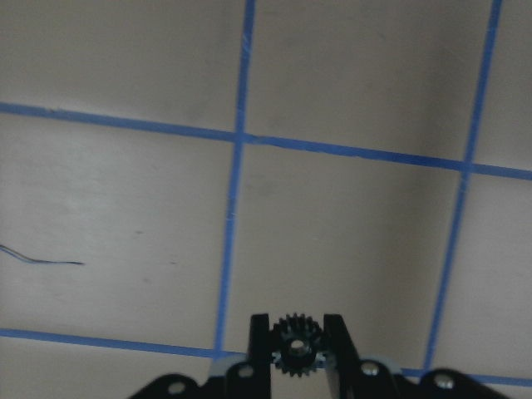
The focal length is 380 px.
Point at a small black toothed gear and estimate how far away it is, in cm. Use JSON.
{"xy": [298, 355], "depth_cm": 14.9}
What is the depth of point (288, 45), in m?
0.38
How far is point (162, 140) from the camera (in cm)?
38.8
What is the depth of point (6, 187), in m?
0.39
